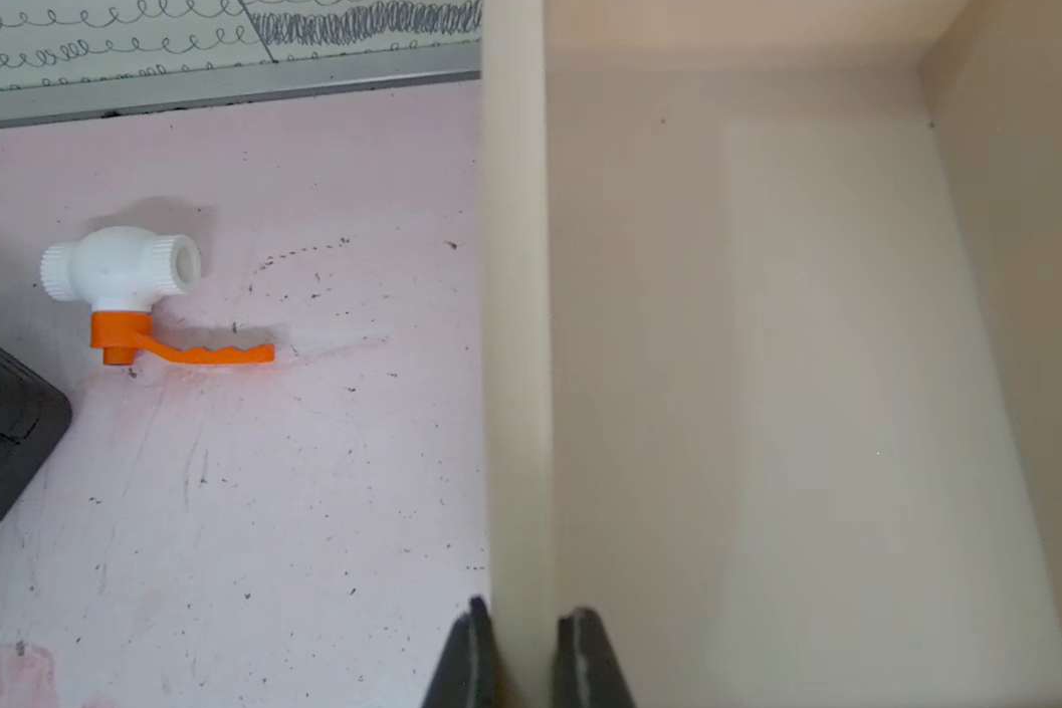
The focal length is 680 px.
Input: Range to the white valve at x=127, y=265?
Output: 14 in
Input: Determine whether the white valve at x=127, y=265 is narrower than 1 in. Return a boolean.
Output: false
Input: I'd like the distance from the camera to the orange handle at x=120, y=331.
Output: 14 in
